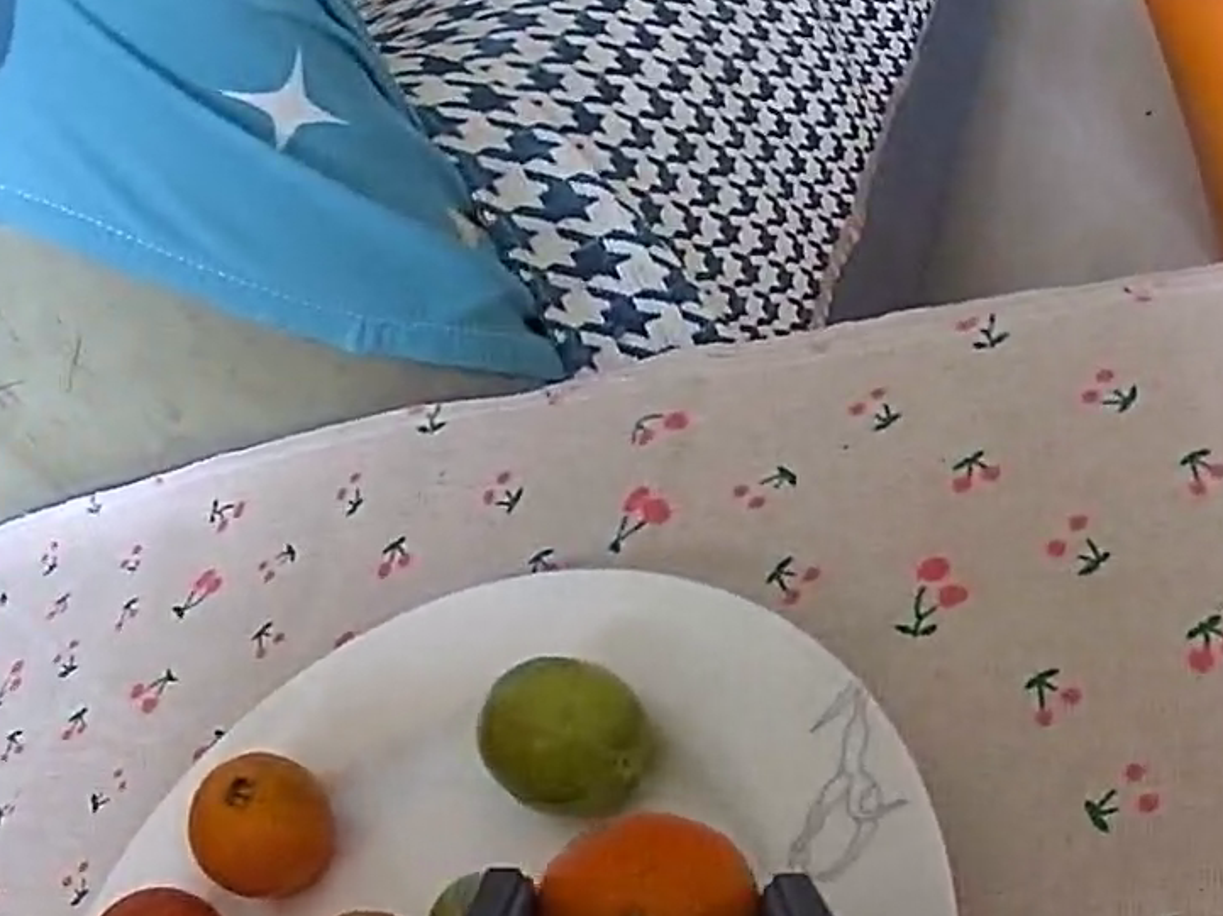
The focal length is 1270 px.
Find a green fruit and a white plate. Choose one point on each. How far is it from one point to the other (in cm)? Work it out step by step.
Green fruit: at (566, 739), depth: about 22.0 cm
White plate: at (783, 747), depth: about 21.7 cm
Difference in the image plane: about 3.8 cm
Depth difference = 22.0 - 21.7 = 0.3 cm
Distance = sqrt(difference in the image plane^2 + depth difference^2) = sqrt(3.8^2 + 0.3^2) = 3.8 cm
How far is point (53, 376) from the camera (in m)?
0.381
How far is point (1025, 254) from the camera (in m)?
0.809
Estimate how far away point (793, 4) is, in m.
0.594
